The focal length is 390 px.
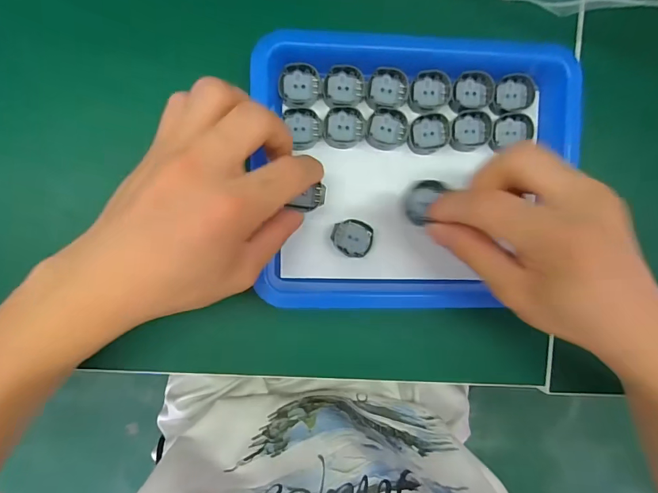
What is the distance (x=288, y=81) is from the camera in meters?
0.27

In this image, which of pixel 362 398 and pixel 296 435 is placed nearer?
pixel 296 435

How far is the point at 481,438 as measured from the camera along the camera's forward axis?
108.0 centimetres

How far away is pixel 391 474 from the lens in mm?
251

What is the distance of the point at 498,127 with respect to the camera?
10.96 inches

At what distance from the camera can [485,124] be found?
277mm

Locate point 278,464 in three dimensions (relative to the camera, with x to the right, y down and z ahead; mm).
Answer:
(-36, 157, 275)

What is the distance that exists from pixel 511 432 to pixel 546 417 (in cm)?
10.4

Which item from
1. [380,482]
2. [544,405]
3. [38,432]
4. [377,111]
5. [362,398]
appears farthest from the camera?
[544,405]

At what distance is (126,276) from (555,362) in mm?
294

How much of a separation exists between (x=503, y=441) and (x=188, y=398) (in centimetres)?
100.7

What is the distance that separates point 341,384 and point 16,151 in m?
0.39

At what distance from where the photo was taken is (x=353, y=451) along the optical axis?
0.870 ft

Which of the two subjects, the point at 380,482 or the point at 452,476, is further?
the point at 452,476

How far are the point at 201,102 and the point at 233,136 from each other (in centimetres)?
2.3

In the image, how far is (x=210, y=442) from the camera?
30.2 cm

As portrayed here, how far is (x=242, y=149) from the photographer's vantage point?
183 mm

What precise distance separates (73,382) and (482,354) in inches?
40.12

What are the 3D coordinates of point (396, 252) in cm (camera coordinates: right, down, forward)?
(4.7, 0.4, 27.4)

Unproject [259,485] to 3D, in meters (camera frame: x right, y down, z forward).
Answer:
(-0.048, 0.165, 0.262)

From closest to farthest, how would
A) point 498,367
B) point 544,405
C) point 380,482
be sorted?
point 380,482 < point 498,367 < point 544,405

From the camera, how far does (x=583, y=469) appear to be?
3.013 feet

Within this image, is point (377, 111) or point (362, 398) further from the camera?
point (362, 398)
